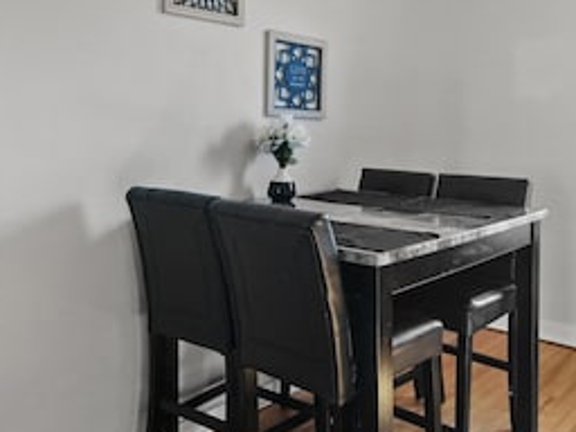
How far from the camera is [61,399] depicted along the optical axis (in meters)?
2.22

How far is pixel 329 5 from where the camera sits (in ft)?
9.93

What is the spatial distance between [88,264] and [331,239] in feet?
3.38

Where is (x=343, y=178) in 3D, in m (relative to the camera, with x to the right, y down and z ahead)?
(0.32, -0.23, 3.27)

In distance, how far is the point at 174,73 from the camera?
93.9 inches

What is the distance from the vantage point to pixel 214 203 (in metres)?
1.81

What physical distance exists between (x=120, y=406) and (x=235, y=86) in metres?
1.34

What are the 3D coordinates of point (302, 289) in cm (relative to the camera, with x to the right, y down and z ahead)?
(5, 18, 166)

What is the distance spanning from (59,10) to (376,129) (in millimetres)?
1962

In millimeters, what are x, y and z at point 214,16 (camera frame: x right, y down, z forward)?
(-310, -874, 2463)

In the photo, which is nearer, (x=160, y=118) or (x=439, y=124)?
(x=160, y=118)

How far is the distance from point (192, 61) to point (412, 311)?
134cm

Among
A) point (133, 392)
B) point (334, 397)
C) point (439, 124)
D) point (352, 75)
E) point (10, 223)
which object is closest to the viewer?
point (334, 397)

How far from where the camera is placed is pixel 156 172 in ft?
7.82

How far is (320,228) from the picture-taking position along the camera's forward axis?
156cm

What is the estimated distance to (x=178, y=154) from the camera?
245 centimetres

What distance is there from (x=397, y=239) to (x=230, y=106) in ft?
3.71

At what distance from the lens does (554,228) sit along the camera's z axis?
3.40 m

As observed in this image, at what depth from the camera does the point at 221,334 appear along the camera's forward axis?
2.00m

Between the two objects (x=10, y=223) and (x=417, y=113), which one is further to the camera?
(x=417, y=113)

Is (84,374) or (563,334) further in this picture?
(563,334)

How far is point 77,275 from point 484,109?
2615 mm

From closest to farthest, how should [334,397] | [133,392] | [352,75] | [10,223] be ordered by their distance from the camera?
1. [334,397]
2. [10,223]
3. [133,392]
4. [352,75]
